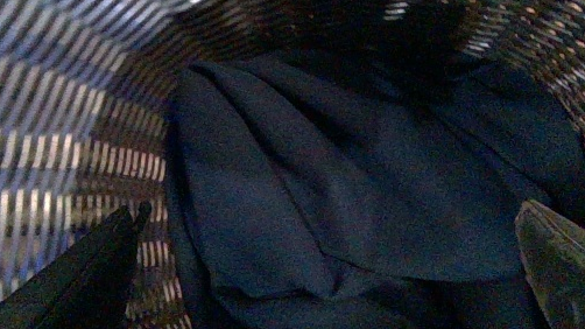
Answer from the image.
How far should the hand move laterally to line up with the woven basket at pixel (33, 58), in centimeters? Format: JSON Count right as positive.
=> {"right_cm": -11.2}
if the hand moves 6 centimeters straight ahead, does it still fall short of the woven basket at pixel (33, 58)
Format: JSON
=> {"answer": true}
